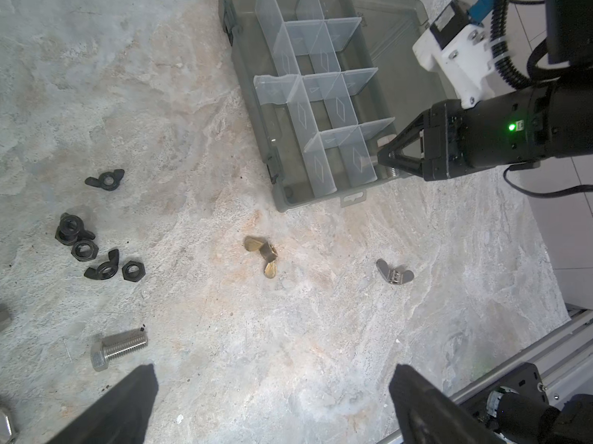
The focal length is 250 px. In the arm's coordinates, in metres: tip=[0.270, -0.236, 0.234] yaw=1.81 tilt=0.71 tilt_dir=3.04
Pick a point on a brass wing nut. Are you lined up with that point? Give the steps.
Brass wing nut: pixel (254, 244)
Going straight down, the gripper lands at: (220, 314)
Gap right in the image ~ 0.038 m
Gap up in the image ~ 0.080 m
Image right, in the arm's axes = (cos(yaw), sin(yaw)) = (cos(1.81), sin(1.81)) = (-0.237, 0.972)
Image up, in the arm's axes = (-sin(yaw), cos(yaw)) = (-0.972, -0.237)
Move = gap right * image right + gap up * image up = 0.038 * (-0.237, 0.972) + 0.080 * (-0.972, -0.237) = (-0.087, 0.018) m
New position = tip + move = (0.270, -0.236) + (-0.087, 0.018) = (0.183, -0.218) m
Distance to move = sqrt((-0.087)**2 + 0.018**2) = 0.089 m
Lined up (within 0.02 m)? 0.089 >= 0.02, so no
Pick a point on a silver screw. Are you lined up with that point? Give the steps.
Silver screw: pixel (134, 343)
Going straight down, the gripper lands at: (220, 314)
Gap right in the image ~ -0.090 m
Gap up in the image ~ -0.023 m
Image right, in the arm's axes = (cos(yaw), sin(yaw)) = (cos(1.81), sin(1.81)) = (-0.237, 0.972)
Image up, in the arm's axes = (-sin(yaw), cos(yaw)) = (-0.972, -0.237)
Move = gap right * image right + gap up * image up = -0.090 * (-0.237, 0.972) + (-0.023) * (-0.972, -0.237) = (0.044, -0.082) m
New position = tip + move = (0.270, -0.236) + (0.044, -0.082) = (0.314, -0.318) m
Distance to move = sqrt(0.044**2 + (-0.082)**2) = 0.093 m
Lined up (within 0.02 m)? 0.093 >= 0.02, so no
